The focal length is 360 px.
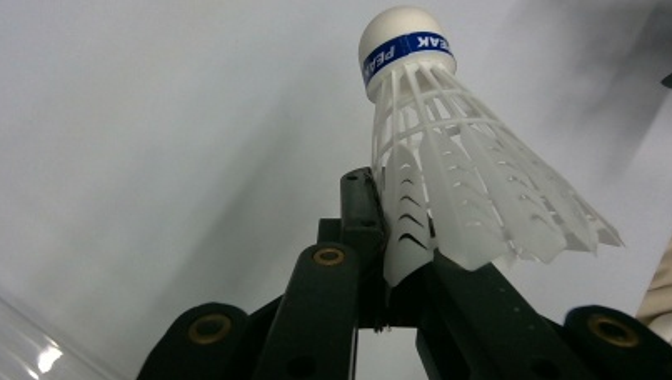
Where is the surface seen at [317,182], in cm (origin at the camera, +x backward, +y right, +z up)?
(-23.1, -1.2, 0.5)

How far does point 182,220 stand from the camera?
0.220 m

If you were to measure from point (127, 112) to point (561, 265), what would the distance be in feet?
0.974

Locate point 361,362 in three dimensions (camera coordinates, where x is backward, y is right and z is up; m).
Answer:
(-0.214, 0.015, -0.102)

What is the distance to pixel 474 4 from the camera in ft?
0.859

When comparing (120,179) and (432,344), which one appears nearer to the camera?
(432,344)

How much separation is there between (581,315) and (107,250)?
0.234 meters

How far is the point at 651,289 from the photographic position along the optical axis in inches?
11.37

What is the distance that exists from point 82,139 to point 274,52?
0.437 ft

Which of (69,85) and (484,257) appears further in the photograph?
(69,85)

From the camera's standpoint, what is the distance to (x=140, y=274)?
0.213 metres

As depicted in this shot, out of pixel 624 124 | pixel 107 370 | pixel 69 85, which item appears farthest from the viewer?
pixel 624 124

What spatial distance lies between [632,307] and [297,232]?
0.224 meters

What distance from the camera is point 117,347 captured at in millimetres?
205

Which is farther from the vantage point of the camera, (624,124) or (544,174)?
(624,124)

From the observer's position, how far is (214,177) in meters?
0.226

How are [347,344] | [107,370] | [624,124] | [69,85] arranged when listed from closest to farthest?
[347,344] → [107,370] → [69,85] → [624,124]

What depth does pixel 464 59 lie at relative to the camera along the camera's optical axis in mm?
254

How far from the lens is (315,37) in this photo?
0.248 metres

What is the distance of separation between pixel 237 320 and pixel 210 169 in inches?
7.11

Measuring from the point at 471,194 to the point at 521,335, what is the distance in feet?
0.106

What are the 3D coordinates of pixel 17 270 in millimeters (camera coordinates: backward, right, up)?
(-208, -184, -47)

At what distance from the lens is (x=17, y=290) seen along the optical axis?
0.676 feet
